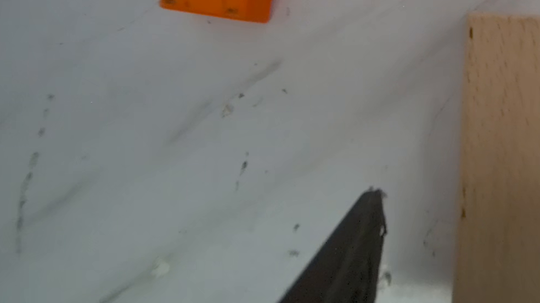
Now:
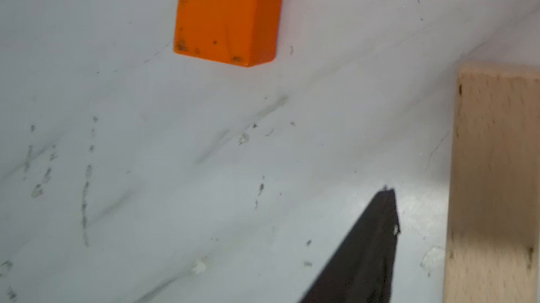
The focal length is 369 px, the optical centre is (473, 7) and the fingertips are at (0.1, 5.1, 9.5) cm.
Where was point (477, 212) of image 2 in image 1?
[491, 163]
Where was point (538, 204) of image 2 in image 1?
out of view
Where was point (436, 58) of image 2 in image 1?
[442, 15]
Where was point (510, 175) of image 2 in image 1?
[524, 120]
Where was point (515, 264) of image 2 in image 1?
[531, 219]
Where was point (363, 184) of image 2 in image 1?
[360, 156]
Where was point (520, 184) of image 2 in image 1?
[535, 130]
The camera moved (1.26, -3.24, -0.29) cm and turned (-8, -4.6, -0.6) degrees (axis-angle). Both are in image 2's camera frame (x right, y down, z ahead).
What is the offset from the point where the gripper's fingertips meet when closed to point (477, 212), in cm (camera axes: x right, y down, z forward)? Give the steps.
In image 1: (491, 163)
Lens distortion: small
Corrected for the turn = (491, 163) rotated by (8, 4.6, 0.6) degrees = (518, 106)
Shift in y = 106 - 212 = -106 px
Pixels from centre = 106 - 7 = 99 px
Depth = (focal length * move down - pixels from centre * move ahead) / shift = (369 * (-3.24) - 99 * (-0.29)) / (-106) = (-1195.56 - (-28.71)) / (-106) = -1166.85 / (-106) = 11.0 cm
Right of the camera: about 0.1 cm
Down from the camera: about 5.7 cm
Offset = (right, down, depth) - fingertips = (0.1, 5.7, 11.0) - (0.1, 5.1, 9.5) = (0.0, 0.6, 1.5) cm
If I closed now, would that point be between the fingertips? maybe
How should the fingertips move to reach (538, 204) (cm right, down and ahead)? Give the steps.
In image 1: out of view, so can't triangulate
Depth: about 11.4 cm
Right of the camera: about 2.0 cm
Down from the camera: about 5.7 cm
Offset = (right, down, depth) - fingertips = (2.0, 5.7, 11.4) - (0.1, 5.1, 9.5) = (1.9, 0.6, 1.9) cm
If I closed now, would that point be between the fingertips? maybe
